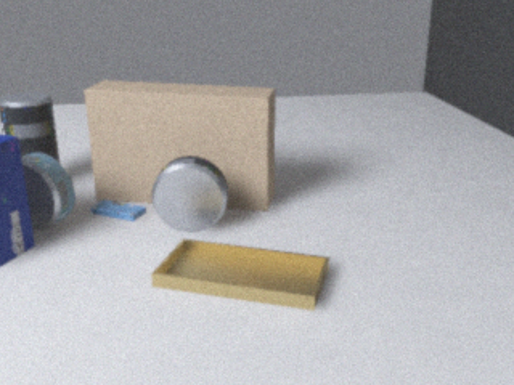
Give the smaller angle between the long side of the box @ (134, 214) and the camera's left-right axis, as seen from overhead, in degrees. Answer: 22
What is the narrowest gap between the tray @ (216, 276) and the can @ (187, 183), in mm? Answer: 41
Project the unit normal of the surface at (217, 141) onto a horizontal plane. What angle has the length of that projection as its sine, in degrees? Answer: 90
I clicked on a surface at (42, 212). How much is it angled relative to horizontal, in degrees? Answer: 90
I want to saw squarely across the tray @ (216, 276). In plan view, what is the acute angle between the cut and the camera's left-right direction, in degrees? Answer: 74
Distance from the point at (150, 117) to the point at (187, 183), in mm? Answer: 114
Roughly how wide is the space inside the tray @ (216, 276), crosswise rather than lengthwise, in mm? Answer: 72
